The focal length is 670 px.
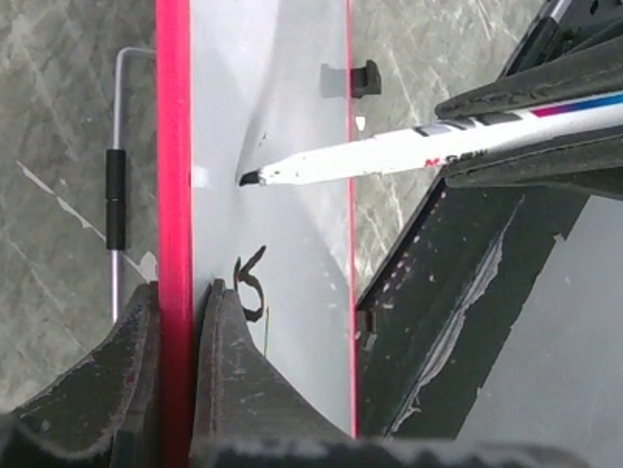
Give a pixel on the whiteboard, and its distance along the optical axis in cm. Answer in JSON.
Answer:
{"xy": [263, 2], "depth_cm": 18.3}

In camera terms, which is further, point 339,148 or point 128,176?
point 128,176

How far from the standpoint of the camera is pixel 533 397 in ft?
1.773

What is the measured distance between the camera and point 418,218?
1.595ft

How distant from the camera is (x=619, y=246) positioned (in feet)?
1.999

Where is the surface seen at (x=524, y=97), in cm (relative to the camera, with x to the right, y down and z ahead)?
(4.9, -3.2, 16.5)

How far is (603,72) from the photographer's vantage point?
158 mm

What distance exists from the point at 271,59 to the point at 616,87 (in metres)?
0.086

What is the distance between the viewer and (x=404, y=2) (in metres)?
0.477

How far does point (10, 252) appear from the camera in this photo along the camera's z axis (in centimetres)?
31.7

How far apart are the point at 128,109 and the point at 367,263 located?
0.615 ft

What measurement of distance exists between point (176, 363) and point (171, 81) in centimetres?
5.8

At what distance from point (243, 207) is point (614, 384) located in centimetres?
52.9

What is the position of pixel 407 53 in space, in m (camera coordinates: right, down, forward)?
(0.065, -0.125, 0.477)

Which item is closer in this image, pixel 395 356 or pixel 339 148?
pixel 339 148

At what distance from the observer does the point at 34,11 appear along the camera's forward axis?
326 mm

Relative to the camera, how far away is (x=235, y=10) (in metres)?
0.161

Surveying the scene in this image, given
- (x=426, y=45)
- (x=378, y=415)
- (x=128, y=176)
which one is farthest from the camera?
(x=426, y=45)
